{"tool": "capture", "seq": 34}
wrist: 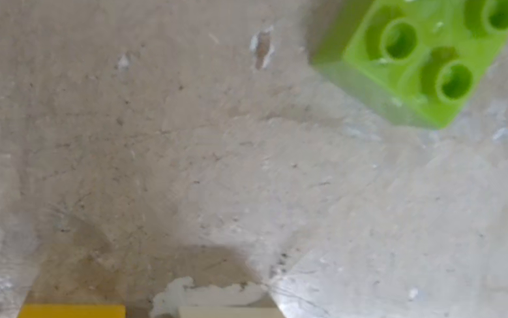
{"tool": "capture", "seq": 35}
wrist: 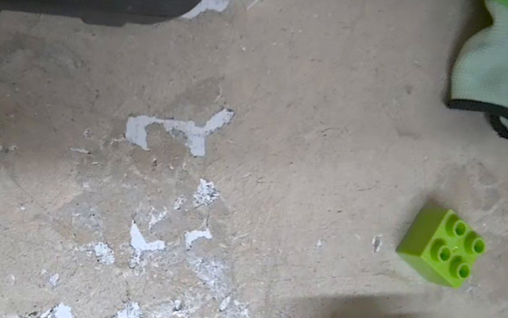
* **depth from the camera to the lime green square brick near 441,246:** 27.9 centimeters
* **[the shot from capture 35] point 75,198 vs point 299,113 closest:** Point 75,198
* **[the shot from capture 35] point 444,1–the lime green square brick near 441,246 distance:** 13.9 centimeters
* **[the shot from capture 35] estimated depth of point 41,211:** 20.3 centimeters
